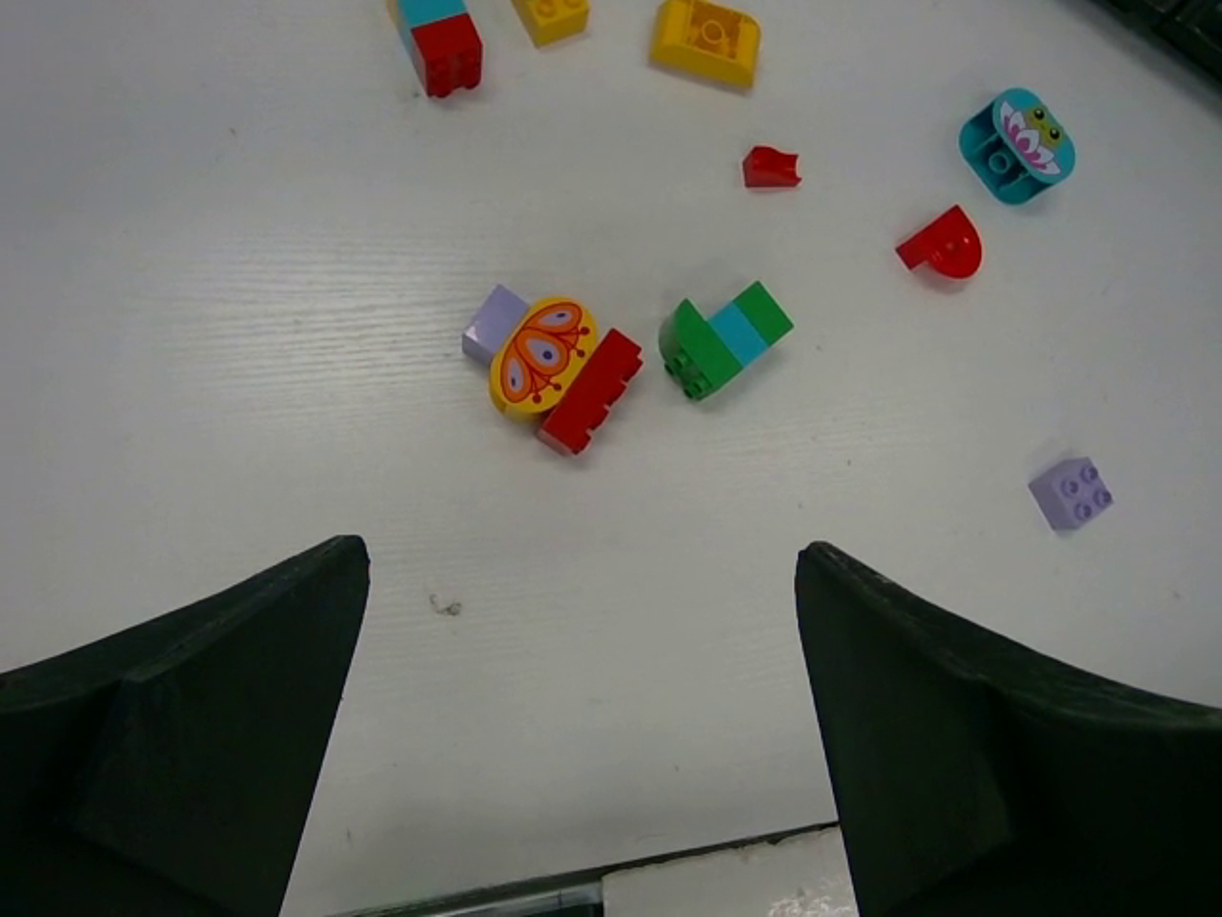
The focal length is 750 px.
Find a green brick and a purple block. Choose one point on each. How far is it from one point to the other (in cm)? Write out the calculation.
Green brick: pixel (757, 304), depth ≈ 38.8 cm
Purple block: pixel (1072, 495), depth ≈ 42.5 cm
Gap in the image plane ≈ 21.5 cm
Depth gap = 42.5 − 38.8 = 3.7 cm
Total distance = √(gap in the image plane² + depth gap²) = √(21.5² + 3.7²) = 21.8 cm
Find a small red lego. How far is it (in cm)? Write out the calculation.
Pixel: (579, 415)
Opposite edges: (555, 448), (631, 340)
Span in the image = √((631 − 555)² + (448 − 340)²) = 132 px
True span ≈ 6.6 cm
Depth = focal length × true span / span in the image = 750 × 6.6 / 132 = 37.5 cm
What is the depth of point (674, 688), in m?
0.391
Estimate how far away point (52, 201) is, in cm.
35.7
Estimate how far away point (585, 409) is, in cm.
36.6
